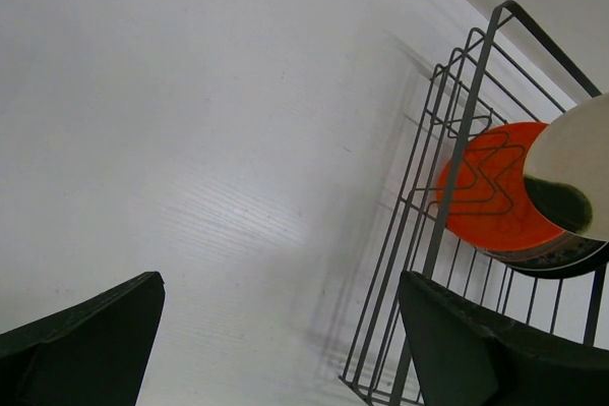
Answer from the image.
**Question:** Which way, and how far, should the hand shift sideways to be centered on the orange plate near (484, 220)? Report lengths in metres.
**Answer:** right: 0.209 m

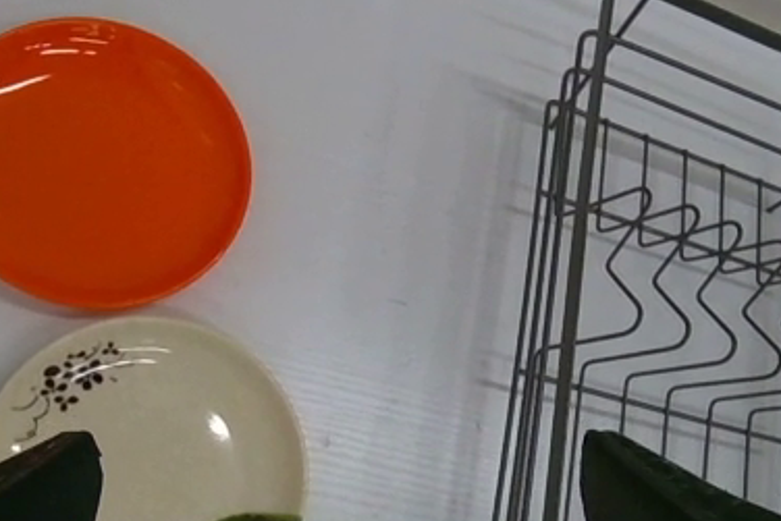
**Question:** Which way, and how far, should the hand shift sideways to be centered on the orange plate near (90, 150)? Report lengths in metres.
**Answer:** left: 0.131 m

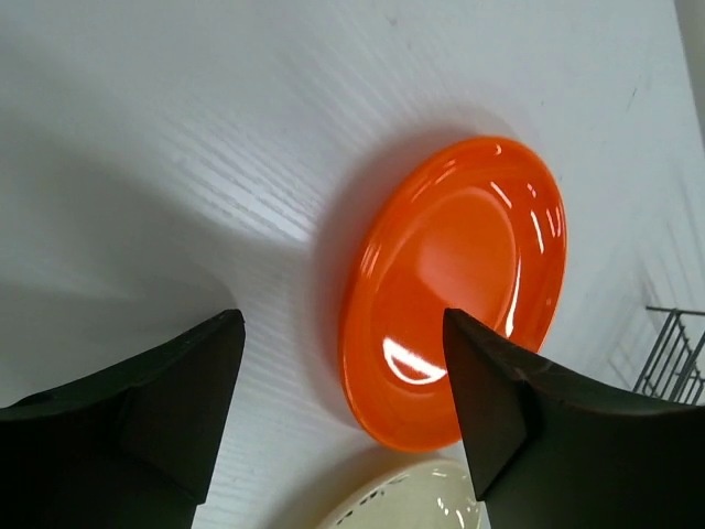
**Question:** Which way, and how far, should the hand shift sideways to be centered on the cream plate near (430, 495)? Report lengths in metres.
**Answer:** right: 0.048 m

